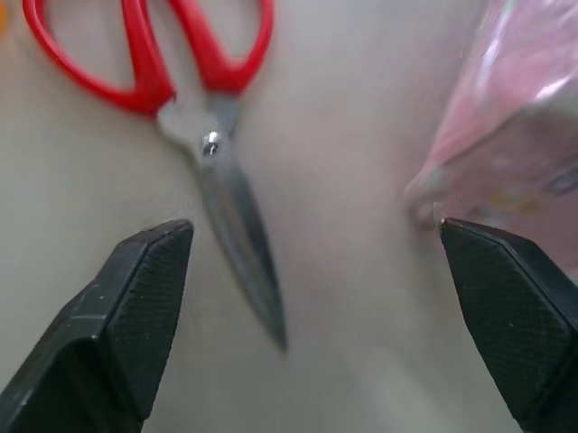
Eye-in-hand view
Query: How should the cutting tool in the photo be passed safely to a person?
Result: Keep the blades closed and offer it with the handles towards the person.
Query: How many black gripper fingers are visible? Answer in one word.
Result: Two
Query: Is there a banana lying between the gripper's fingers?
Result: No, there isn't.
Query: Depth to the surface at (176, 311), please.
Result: The surface at (176, 311) has a depth from the camera of 8.5 centimeters.
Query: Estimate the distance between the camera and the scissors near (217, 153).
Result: The scissors near (217, 153) appear at a camera distance of 11.2 centimeters.
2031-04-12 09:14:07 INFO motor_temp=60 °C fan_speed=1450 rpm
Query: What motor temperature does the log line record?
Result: The log line records a motor temperature of 60 °C.
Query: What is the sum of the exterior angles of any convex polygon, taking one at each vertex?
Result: The exterior angles always add up to 360 degrees.
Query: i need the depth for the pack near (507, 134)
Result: The range from the camera to the pack near (507, 134) is 8.0 centimeters.
